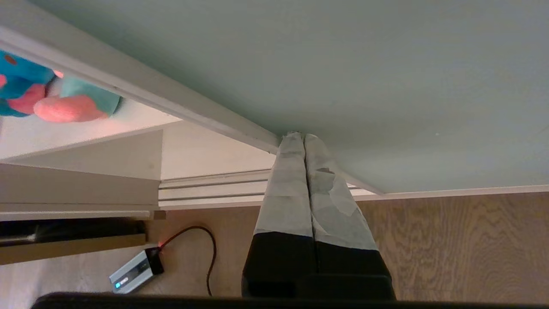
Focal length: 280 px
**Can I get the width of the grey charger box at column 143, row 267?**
10.5 centimetres

